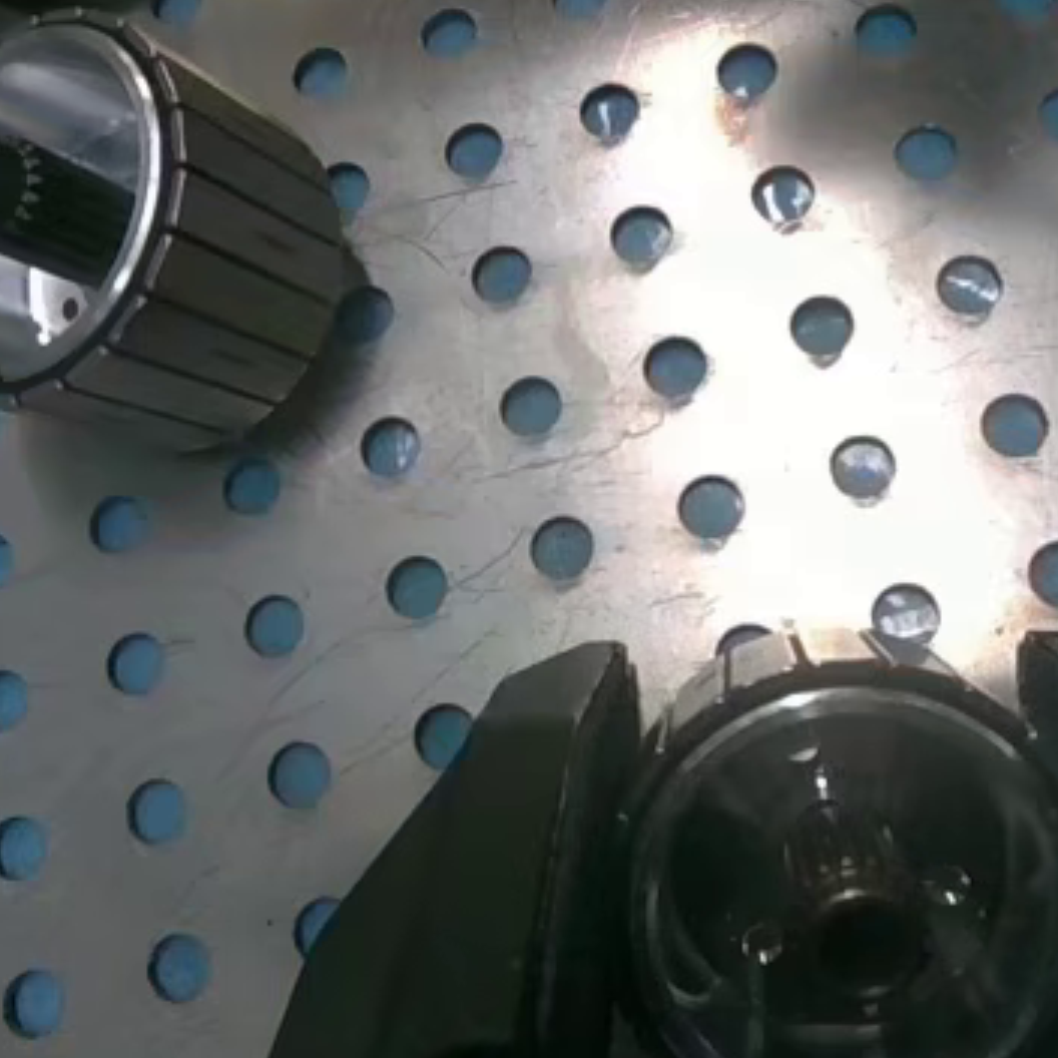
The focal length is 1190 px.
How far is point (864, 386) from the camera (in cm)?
11.6
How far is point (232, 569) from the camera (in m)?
0.123
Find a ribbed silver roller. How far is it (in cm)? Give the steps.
Pixel: (115, 250)
Edges: (13, 404), (222, 91)
Apparent size = √((222 - 13)² + (404 - 91)²) = 376 px
True size ≈ 3.3 cm
Distance = focal length × true size / apparent size = 1190 × 3.3 / 376 = 10.4 cm
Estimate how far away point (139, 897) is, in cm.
11.8
